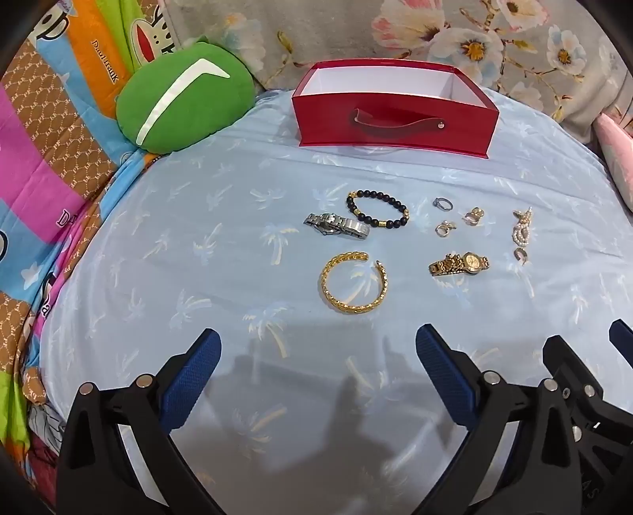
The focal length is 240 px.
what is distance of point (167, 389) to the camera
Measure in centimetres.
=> 6.2cm.
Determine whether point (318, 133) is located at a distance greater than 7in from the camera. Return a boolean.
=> True
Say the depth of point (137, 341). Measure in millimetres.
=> 197mm.
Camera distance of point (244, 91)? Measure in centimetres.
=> 49.6cm.
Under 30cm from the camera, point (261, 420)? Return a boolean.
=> True
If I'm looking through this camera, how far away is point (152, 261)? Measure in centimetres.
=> 26.4cm.
